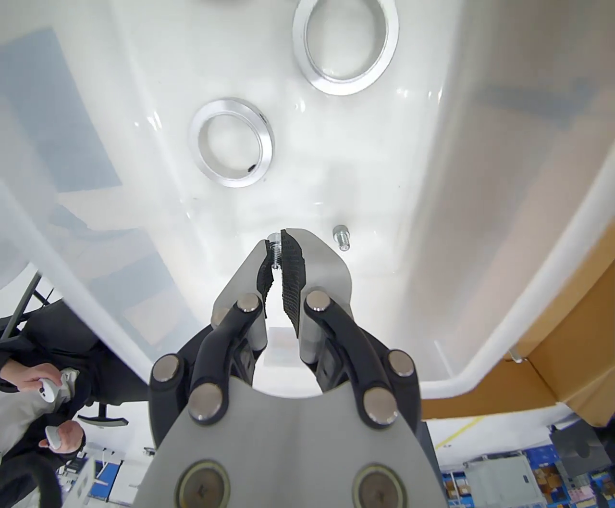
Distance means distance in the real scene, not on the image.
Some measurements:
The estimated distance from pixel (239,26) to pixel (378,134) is 94 millimeters.
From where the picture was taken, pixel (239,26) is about 111 millimeters away.
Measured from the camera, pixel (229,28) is 112 millimeters away.
